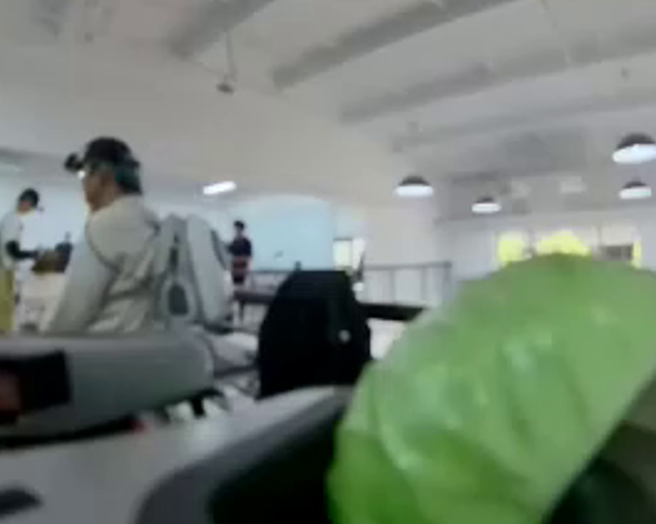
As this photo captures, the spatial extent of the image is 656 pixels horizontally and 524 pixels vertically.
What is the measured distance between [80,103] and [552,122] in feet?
21.770

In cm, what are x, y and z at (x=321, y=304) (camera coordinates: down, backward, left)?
(15.4, -138.0, 2.4)

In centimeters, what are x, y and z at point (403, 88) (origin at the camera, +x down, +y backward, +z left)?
(-271.0, -533.9, -112.6)

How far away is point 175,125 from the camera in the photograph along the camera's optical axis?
450.8 cm

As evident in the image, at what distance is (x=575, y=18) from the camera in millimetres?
3058

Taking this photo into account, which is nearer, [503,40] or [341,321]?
[341,321]

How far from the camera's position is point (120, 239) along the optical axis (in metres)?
1.292

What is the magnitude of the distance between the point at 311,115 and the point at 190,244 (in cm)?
475.7

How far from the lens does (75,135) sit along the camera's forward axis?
12.745ft

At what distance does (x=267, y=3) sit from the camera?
308.8cm

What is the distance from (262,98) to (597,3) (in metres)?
4.495

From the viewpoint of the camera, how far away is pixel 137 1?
3.189 m

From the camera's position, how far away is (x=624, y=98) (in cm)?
421.3

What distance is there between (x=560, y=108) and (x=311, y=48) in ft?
13.146

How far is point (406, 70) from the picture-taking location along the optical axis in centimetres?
478.1

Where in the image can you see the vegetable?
[505,438]

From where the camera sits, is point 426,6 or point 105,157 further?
point 426,6
